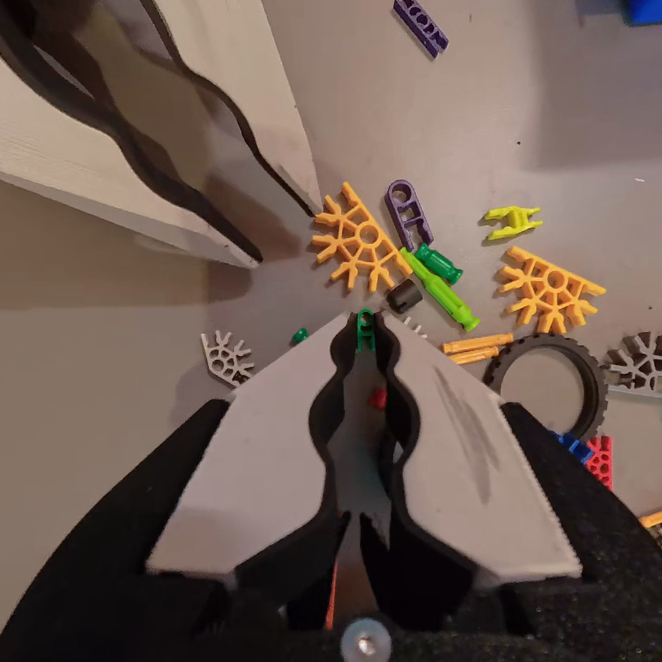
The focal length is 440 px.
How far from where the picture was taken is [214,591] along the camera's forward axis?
0.06 meters

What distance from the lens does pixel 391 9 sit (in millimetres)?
164

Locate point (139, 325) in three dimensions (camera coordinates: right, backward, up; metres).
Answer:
(-0.062, -0.154, 0.000)

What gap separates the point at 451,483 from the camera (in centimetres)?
7.3

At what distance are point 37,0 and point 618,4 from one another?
202 millimetres

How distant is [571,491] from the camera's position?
7.0 cm

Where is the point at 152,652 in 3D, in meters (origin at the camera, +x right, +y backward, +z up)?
(-0.021, -0.053, -0.040)

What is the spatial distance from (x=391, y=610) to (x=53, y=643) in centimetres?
12.1

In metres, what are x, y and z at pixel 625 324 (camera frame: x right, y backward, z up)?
(0.111, -0.155, 0.001)

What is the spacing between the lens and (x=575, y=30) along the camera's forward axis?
0.16m

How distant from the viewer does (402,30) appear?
16.3cm

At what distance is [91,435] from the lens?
0.493 ft

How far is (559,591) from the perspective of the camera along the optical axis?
0.06 metres

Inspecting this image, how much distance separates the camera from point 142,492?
7.5 centimetres
